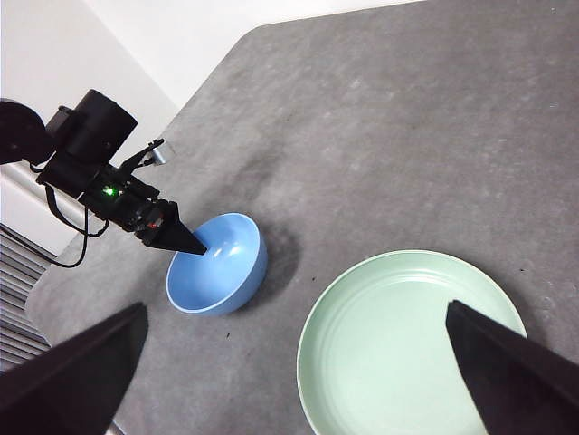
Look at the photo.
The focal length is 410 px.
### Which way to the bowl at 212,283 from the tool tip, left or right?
left

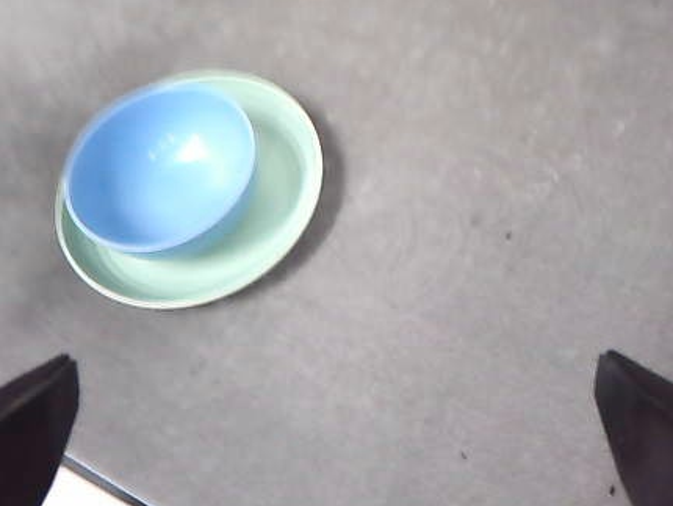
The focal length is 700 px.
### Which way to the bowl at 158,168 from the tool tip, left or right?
left

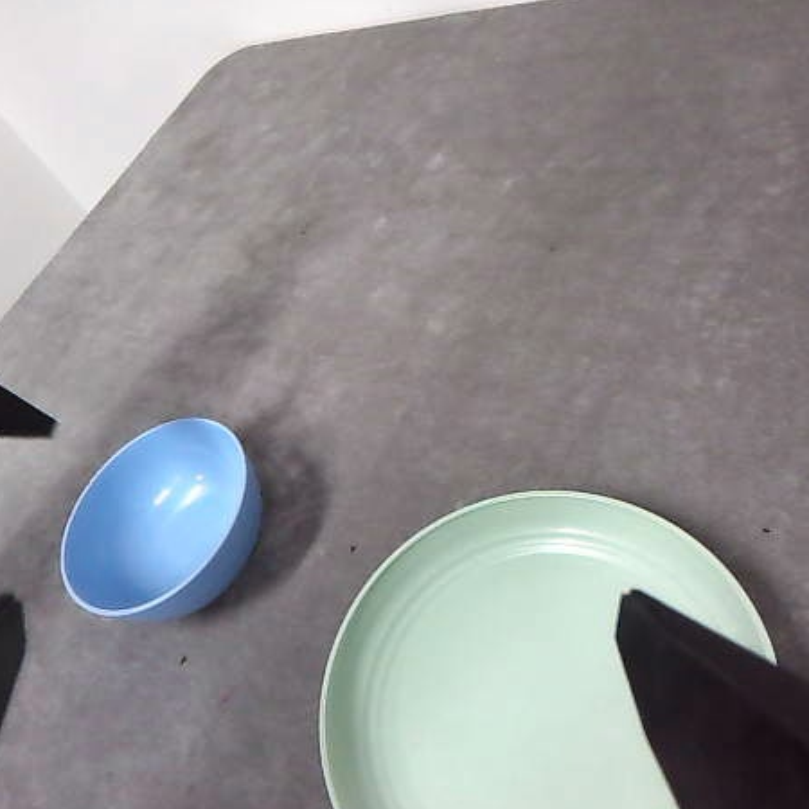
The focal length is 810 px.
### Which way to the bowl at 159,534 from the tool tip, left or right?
left

